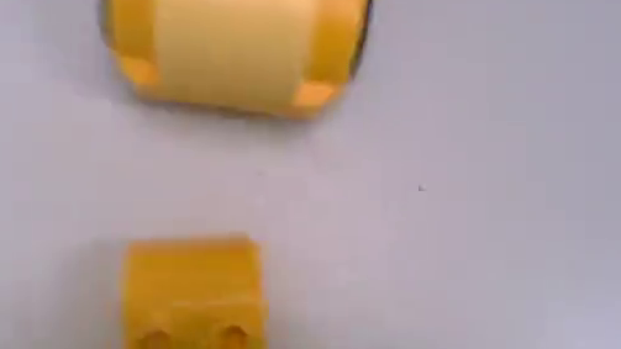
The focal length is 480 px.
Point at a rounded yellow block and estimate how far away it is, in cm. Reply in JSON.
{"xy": [227, 16], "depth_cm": 9.7}
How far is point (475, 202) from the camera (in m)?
0.133
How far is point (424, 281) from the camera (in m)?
0.130
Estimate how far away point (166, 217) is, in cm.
12.7
